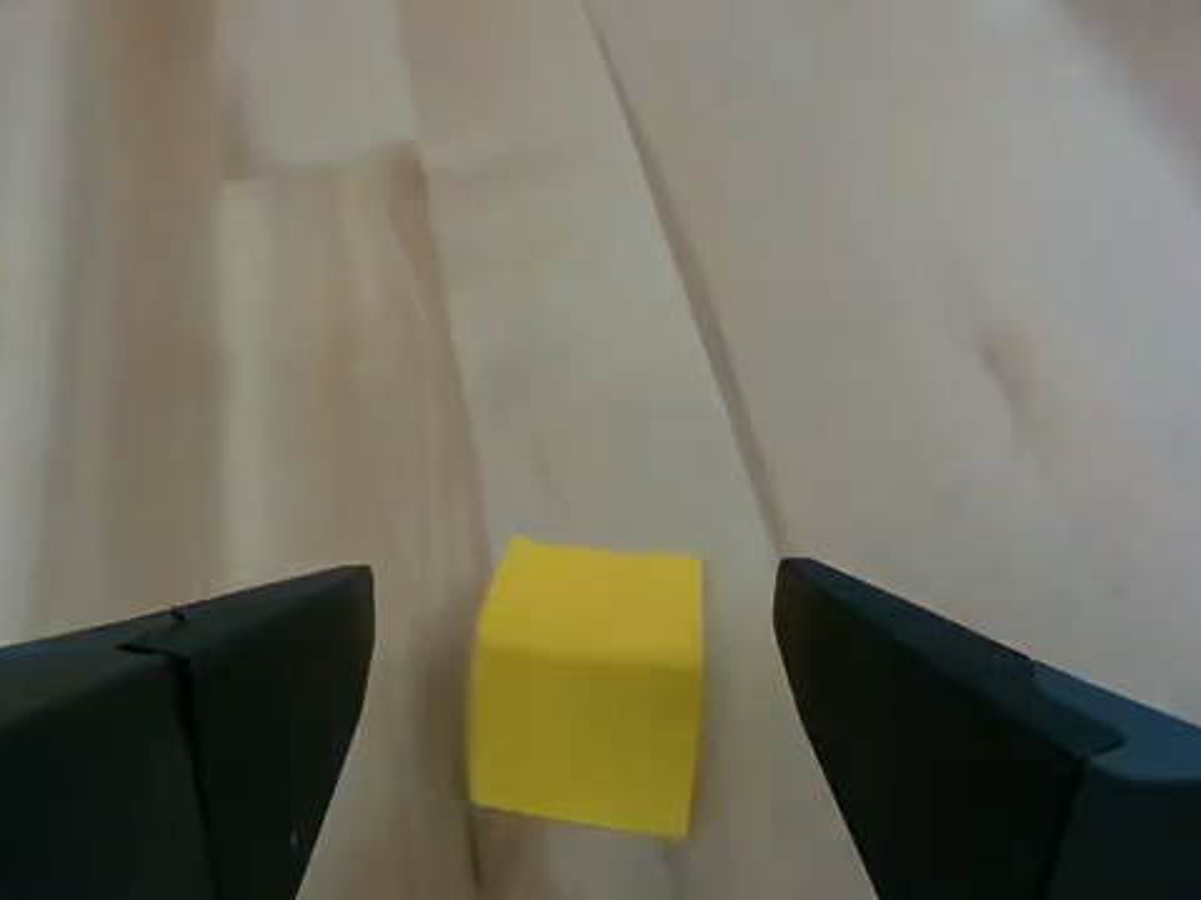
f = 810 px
the yellow cube camera distance ... 11 cm.
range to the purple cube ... Not in view.
